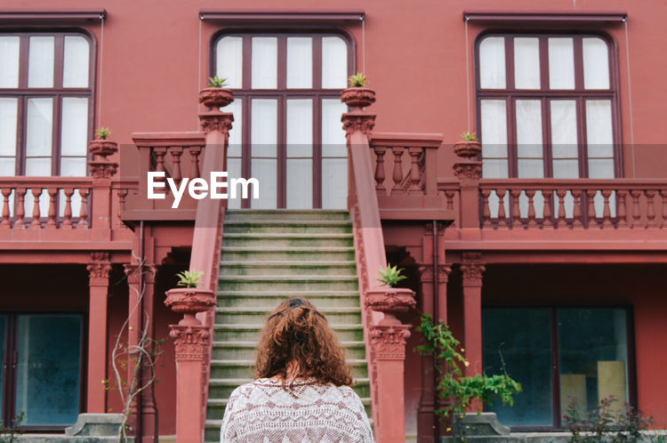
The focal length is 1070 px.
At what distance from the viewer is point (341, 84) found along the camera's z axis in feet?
53.1

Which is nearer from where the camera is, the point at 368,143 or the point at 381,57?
the point at 368,143

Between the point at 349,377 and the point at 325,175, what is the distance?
39.1ft

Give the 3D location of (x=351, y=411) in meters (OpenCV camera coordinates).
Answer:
(0.07, 0.72, 4.06)

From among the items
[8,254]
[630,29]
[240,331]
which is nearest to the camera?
[240,331]

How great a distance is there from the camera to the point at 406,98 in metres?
15.9

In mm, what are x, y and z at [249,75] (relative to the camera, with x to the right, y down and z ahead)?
(-1277, -2222, 16099)

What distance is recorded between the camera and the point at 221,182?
12200 millimetres

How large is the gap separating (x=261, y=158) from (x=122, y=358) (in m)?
3.77

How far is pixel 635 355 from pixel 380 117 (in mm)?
5055

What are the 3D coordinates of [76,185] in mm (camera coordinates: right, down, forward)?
(-3366, -471, 13860)

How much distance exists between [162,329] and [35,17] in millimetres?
5069

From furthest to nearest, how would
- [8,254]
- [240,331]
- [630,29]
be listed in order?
1. [630,29]
2. [8,254]
3. [240,331]

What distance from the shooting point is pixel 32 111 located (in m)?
15.9

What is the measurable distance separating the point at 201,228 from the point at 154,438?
2.68 meters

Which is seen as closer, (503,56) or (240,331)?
(240,331)

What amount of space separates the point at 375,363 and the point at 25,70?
28.9 feet

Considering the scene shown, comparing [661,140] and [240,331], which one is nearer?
[240,331]

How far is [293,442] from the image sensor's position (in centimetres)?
403

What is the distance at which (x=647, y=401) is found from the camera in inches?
613

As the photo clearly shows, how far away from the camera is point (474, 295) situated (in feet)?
45.7

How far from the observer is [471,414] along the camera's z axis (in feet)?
42.2

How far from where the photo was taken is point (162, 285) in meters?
15.0
